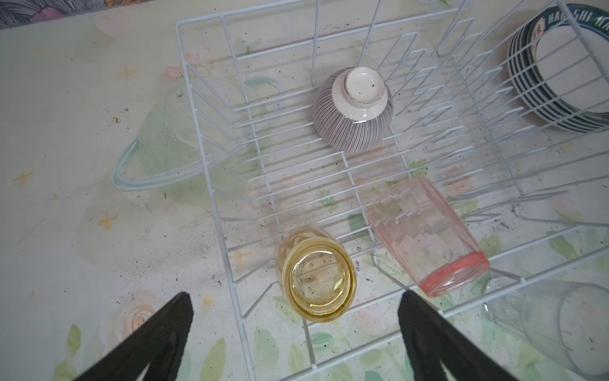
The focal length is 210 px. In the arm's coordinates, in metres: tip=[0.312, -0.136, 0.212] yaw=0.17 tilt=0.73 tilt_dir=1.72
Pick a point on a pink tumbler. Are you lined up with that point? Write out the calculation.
Pink tumbler: pixel (419, 228)
Spot straight below the gripper: (292, 278)
Offset right in the picture ≈ 0.120 m
Offset up in the picture ≈ 0.039 m
Picture right, in the arm's axes = (cos(yaw), sin(yaw)) = (cos(0.17), sin(0.17)) = (0.986, 0.169)
Picture up, in the arm's axes = (-sin(yaw), cos(yaw)) = (-0.169, 0.986)
Move = offset right × picture right + offset up × picture up = 0.120 × (0.986, 0.169) + 0.039 × (-0.169, 0.986) = (0.112, 0.059) m
Goal = tip + move = (0.312, -0.136) + (0.112, 0.059) = (0.424, -0.077) m
Length of the move = √(0.112² + 0.059²) = 0.127 m
Lined up (within 0.02 m)? 0.127 ≥ 0.02, so no
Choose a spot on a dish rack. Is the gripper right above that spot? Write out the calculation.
Dish rack: pixel (508, 165)
Spot straight below the gripper: (292, 278)
Offset right in the picture ≈ 0.336 m
Offset up in the picture ≈ 0.134 m
Picture right, in the arm's axes = (cos(yaw), sin(yaw)) = (cos(0.17), sin(0.17)) = (0.986, 0.169)
Picture up, in the arm's axes = (-sin(yaw), cos(yaw)) = (-0.169, 0.986)
Move = offset right × picture right + offset up × picture up = 0.336 × (0.986, 0.169) + 0.134 × (-0.169, 0.986) = (0.309, 0.189) m
Goal = tip + move = (0.312, -0.136) + (0.309, 0.189) = (0.621, 0.053) m
Length of the move = √(0.309² + 0.189²) = 0.362 m
Lined up (within 0.02 m)? 0.362 ≥ 0.02, so no
